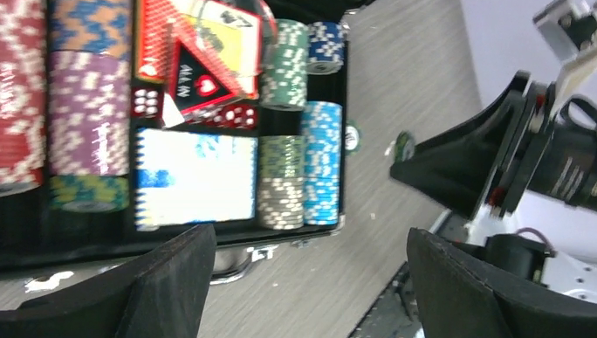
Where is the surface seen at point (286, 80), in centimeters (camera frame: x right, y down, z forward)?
(-0.9, -7.0, 30.6)

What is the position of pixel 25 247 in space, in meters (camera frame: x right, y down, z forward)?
(-0.149, 0.043, 0.210)

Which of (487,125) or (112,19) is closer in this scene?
(112,19)

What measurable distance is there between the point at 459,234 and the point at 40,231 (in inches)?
21.66

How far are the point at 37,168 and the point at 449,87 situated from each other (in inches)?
21.30

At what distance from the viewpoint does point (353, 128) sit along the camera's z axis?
428 millimetres

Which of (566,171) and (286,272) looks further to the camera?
(286,272)

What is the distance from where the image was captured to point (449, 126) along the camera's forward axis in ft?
1.904

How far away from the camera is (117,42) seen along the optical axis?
0.222m

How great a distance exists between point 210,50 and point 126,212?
126 mm

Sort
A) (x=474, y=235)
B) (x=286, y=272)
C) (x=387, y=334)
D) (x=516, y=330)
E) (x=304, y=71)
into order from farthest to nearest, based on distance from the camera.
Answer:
(x=474, y=235), (x=387, y=334), (x=286, y=272), (x=304, y=71), (x=516, y=330)

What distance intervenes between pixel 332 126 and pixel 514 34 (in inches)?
17.46

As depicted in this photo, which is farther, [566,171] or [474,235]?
[474,235]

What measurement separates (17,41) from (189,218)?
0.140 meters

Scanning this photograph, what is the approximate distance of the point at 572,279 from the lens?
407 millimetres

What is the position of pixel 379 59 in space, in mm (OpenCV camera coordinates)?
(99, -132, 459)

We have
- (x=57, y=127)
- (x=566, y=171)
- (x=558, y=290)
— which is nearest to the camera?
(x=57, y=127)

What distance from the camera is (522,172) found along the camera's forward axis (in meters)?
0.258

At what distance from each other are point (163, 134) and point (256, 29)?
113 mm

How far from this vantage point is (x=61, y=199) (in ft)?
0.696

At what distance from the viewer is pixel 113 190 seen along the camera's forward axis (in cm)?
22.2

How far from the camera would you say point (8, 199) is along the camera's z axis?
8.60 inches

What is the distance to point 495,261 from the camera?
45.9 cm
